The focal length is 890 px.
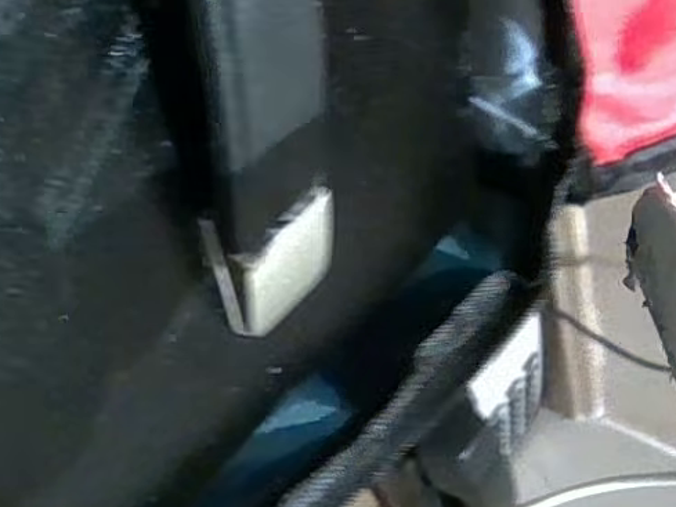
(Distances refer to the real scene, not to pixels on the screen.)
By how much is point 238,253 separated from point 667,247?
8.3 centimetres

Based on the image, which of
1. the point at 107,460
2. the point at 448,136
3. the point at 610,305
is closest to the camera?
the point at 107,460

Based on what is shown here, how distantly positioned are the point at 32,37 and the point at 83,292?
50 millimetres

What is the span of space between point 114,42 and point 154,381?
0.076m

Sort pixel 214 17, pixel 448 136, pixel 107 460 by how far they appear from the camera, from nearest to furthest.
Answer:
1. pixel 214 17
2. pixel 107 460
3. pixel 448 136

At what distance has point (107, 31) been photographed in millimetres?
147

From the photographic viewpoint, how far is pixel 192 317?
19.2 centimetres

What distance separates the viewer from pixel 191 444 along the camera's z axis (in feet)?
0.683

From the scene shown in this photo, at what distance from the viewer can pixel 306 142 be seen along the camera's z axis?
0.180 metres

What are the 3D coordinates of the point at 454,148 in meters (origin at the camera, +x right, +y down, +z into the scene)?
(0.032, -0.029, 0.258)

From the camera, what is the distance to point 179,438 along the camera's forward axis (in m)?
0.203

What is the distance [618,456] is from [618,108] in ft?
1.729

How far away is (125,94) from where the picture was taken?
0.155m

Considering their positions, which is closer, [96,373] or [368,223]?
[96,373]

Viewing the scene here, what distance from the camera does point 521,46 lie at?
0.804 ft

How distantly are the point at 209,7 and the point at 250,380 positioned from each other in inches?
3.97

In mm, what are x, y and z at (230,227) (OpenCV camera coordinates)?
(-21, -5, 172)

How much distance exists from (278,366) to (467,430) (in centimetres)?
34.9

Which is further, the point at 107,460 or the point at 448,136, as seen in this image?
the point at 448,136

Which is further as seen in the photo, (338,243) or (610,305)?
(610,305)

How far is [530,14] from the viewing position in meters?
0.240

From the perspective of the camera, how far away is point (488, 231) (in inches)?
10.57

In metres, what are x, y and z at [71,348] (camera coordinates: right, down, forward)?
(-0.052, 0.018, 0.168)
